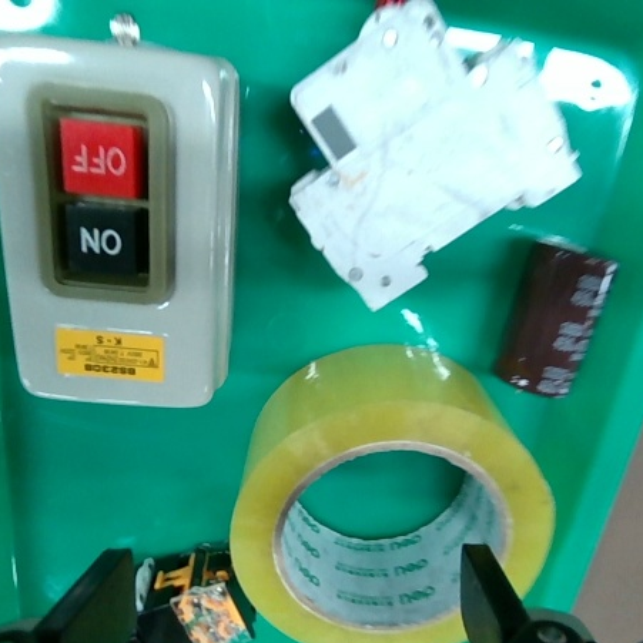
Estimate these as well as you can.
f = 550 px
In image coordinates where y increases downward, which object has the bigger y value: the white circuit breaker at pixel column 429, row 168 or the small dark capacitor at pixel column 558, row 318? the small dark capacitor
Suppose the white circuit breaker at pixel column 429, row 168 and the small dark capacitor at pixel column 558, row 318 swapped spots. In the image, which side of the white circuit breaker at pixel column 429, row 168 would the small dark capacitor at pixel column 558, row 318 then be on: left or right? left
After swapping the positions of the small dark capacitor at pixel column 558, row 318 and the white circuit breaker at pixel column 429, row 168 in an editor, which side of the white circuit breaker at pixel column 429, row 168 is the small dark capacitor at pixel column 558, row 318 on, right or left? left
